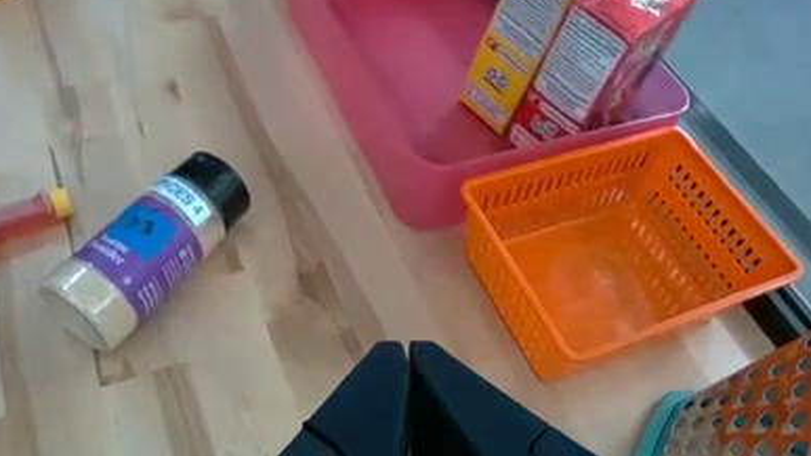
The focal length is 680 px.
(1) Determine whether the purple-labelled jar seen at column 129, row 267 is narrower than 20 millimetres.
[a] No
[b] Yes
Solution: [a]
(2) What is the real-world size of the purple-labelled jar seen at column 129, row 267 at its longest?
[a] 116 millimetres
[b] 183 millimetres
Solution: [a]
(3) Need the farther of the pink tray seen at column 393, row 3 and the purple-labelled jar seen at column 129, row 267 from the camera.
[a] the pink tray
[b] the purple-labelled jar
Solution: [a]
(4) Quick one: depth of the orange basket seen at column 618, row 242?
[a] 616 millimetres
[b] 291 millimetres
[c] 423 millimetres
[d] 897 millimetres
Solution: [c]
